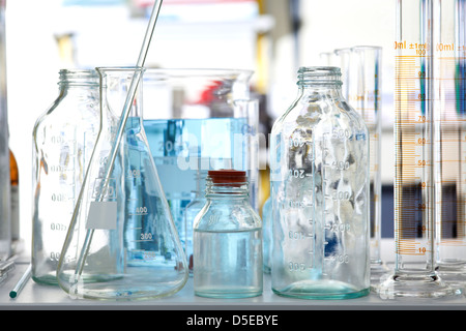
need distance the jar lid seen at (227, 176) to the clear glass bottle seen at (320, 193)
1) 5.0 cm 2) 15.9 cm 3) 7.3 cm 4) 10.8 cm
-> 3
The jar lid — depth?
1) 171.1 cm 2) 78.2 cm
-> 2
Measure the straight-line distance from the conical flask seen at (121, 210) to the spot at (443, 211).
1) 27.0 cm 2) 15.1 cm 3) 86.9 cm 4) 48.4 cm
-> 1
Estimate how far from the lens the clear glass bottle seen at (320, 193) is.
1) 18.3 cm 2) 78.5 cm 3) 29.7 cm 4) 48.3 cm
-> 2
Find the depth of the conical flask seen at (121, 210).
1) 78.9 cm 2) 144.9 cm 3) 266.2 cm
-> 1
